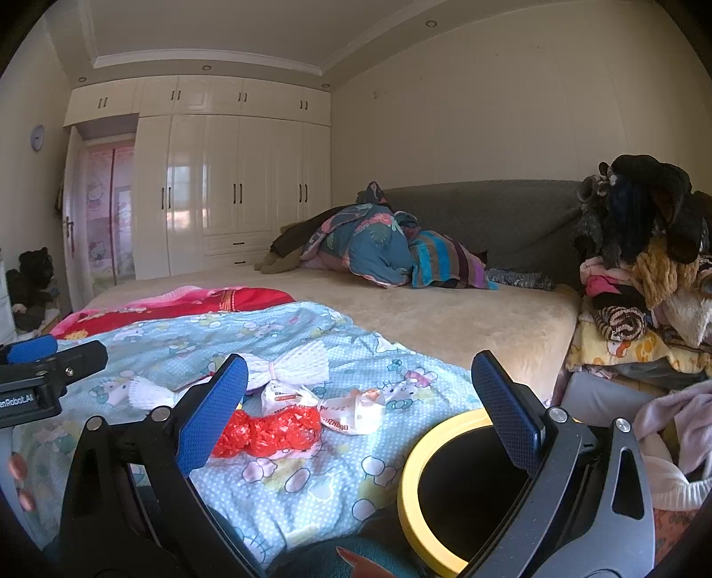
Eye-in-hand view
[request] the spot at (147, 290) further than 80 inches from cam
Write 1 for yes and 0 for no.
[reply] 0
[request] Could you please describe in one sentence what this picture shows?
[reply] A bedroom seen from behind a gripper's jaws, with a large bed covered in blankets and bedding, white wardrobes along the far wall and piles of clothes on the right.
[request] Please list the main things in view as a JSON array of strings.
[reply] ["bed", "light blue cartoon-print blanket", "red blanket", "heap of bedding", "white wardrobes", "open door", "pile of clothes", "yellow-rimmed container", "red plastic bag", "white bundles", "round wall clock", "gripper jaws with blue pads"]
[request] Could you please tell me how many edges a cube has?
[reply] Twelve edges
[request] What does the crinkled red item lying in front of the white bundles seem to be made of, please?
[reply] Thin plastic
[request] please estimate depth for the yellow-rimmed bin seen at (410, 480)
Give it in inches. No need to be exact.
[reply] 9 inches
